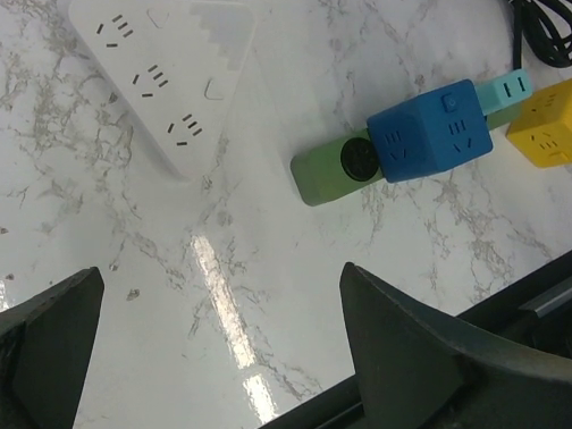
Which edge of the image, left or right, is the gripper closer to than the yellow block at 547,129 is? left
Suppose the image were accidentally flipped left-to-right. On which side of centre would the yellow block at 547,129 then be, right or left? left
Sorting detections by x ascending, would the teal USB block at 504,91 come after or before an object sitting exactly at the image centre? after
